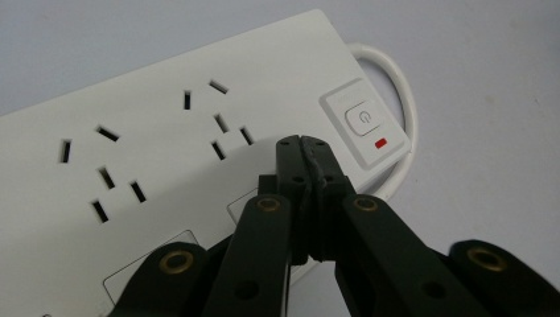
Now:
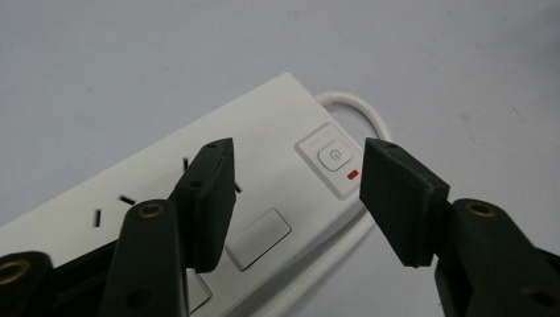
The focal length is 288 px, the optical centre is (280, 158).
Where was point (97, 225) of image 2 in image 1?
[64, 160]
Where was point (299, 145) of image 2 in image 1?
[325, 99]
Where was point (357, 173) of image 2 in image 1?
[385, 143]
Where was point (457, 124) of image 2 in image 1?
[480, 106]
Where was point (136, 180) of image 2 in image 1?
[120, 109]
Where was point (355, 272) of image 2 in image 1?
hidden
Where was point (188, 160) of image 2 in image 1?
[191, 95]
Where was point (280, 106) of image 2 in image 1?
[307, 48]
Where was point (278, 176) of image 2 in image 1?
[297, 131]
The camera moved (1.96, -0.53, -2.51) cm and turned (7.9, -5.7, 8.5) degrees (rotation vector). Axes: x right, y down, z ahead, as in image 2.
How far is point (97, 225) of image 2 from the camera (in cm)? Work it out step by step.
In image 1: (64, 160)
Lens distortion: small
Without the rotation = (64, 160) rotated by (-7.9, 5.7, -8.5) degrees = (108, 227)
Parallax in x = 108 − 97 = 11 px
Pixels from centre = 108 − 280 = -172 px
Depth = (focal length × move right − pixels from centre × move ahead) / parallax = (288 × 1.96 − (-172) × (-2.51)) / 11 = (564.48 − 431.72) / 11 = 132.76 / 11 = 12.1 cm
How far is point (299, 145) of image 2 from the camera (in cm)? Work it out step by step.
In image 1: (325, 99)
Lens distortion: small
Without the rotation = (325, 99) rotated by (-7.9, 5.7, -8.5) degrees = (347, 131)
Parallax in x = 347 − 299 = 48 px
Pixels from centre = 347 − 280 = 67 px
Depth = (focal length × move right − pixels from centre × move ahead) / parallax = (288 × 1.96 − 67 × (-2.51)) / 48 = (564.48 − (-168.17)) / 48 = 732.65 / 48 = 15.3 cm
